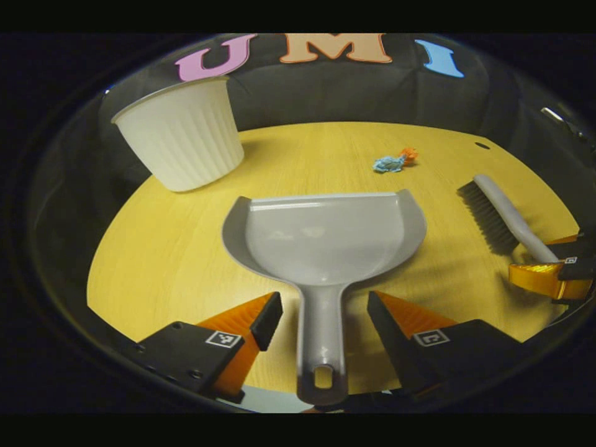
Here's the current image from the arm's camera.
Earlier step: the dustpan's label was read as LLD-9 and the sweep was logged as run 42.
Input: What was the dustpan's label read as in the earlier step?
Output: The dustpan's label was read as LLD-9.
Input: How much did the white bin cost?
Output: Can't tell from the photo.
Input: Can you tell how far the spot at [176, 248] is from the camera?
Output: About 9.4 inches
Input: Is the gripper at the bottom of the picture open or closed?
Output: It is open.
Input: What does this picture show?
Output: A wide-angle view of a wooden table with a grey dustpan, a brush, a white bin and some small crumpled scraps, with gripper fingers in view and large colourful letters on the dark background.
